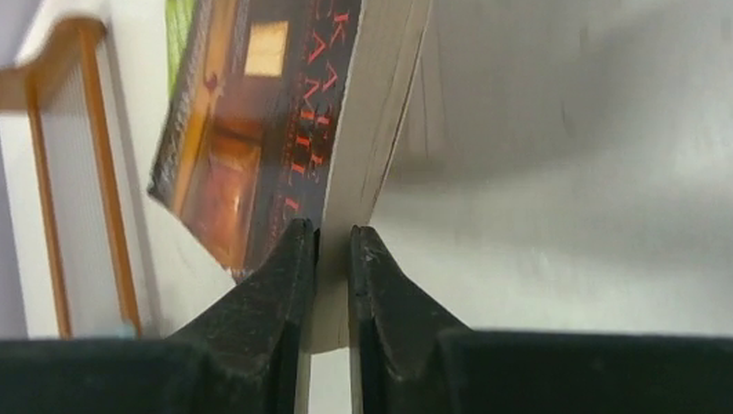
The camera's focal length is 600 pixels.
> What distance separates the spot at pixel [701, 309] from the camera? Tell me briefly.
Maybe 18.2 centimetres.
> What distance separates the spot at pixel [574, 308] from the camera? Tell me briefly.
Maybe 21.1 centimetres.
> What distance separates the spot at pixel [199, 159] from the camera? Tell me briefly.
Maybe 21.6 centimetres.
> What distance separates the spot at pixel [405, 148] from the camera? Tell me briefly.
Maybe 26.3 centimetres.
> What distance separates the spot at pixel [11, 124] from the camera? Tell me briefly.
Maybe 76.0 centimetres.
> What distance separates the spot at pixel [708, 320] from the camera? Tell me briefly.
Maybe 18.1 centimetres.
